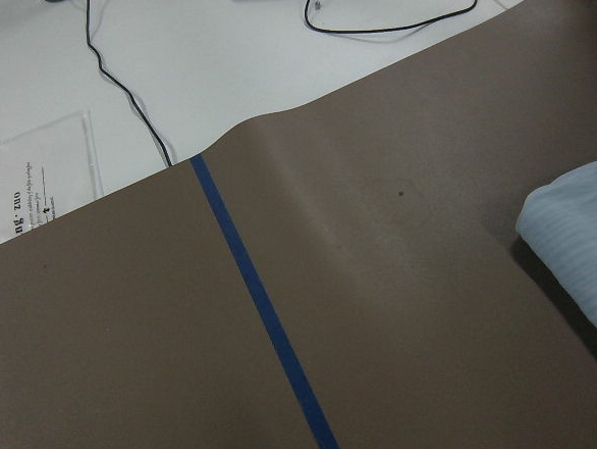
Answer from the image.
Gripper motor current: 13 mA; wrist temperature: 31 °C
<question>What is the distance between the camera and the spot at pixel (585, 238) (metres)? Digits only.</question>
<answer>0.285</answer>
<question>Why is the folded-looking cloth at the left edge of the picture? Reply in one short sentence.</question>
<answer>The light blue cloth is actually at the right edge, not the left.</answer>
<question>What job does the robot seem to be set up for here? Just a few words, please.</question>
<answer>Possibly handling or folding cloth</answer>
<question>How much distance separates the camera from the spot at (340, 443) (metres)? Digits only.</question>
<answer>0.259</answer>
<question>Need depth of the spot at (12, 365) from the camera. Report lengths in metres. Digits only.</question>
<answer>0.313</answer>
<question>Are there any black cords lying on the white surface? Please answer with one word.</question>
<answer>Yes</answer>
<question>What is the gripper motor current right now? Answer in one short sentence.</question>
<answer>The gripper motor current is 13 mA.</answer>
